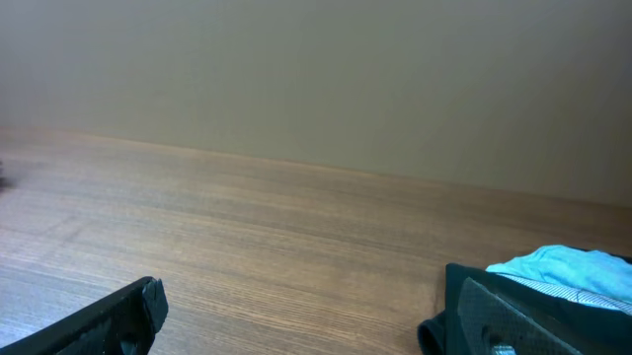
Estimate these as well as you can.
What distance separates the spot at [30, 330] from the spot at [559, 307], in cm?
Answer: about 50.7 cm
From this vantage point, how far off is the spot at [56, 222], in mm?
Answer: about 422 mm
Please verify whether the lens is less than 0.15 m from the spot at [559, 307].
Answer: nope
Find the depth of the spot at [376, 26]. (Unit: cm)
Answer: about 50.6 cm
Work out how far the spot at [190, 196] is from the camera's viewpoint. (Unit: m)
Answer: about 0.503 m
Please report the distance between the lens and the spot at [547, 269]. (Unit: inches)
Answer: about 14.8 in
